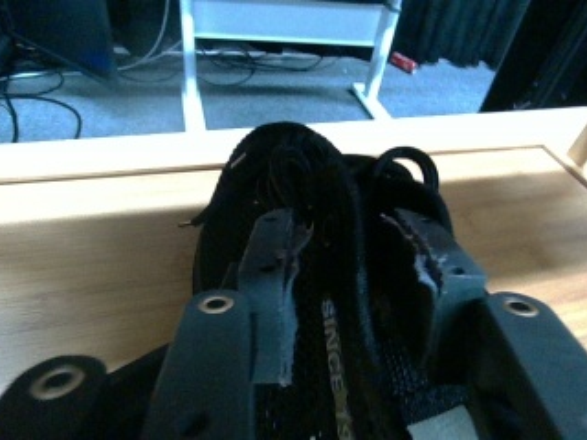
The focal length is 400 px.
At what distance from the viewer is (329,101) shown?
5.552 feet

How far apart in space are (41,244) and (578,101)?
1.498m

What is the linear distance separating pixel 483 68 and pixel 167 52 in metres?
1.758

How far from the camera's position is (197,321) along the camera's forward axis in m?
0.066

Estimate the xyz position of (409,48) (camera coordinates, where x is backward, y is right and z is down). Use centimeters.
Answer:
(-213.6, 63.3, -93.1)

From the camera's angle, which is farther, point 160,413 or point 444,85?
point 444,85

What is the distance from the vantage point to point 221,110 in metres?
1.523

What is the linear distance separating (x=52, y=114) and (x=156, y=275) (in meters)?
1.465

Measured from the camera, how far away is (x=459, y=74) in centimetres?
219.3

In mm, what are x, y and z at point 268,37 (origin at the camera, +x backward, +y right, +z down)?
(-1498, -92, -687)

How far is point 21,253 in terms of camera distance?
0.204m

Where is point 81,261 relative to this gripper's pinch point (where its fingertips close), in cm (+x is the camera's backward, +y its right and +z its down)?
(-9.2, -12.1, 1.4)

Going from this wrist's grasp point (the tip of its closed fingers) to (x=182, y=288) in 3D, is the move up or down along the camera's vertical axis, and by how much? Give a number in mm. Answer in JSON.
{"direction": "down", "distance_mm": 27}

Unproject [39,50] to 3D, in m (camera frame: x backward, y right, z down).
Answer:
(-1.500, -0.946, -0.633)

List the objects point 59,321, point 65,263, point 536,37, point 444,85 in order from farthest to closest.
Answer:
point 444,85 > point 536,37 > point 65,263 > point 59,321

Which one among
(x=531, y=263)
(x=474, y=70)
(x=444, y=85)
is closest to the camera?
(x=531, y=263)

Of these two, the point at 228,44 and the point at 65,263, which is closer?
the point at 65,263

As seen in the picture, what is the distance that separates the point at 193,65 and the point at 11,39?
0.740 metres

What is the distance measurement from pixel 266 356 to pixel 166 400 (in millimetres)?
25

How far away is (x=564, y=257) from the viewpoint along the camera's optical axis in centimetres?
25.5

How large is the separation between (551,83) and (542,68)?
0.060 m

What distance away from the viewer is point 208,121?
1.458m

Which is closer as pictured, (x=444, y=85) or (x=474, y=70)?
(x=444, y=85)

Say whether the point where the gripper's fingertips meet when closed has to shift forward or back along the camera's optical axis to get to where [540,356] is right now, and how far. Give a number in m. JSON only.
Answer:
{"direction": "back", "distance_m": 0.056}

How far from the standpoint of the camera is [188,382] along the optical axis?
0.176 ft

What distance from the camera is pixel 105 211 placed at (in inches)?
9.10

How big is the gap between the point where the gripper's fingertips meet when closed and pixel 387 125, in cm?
25.7
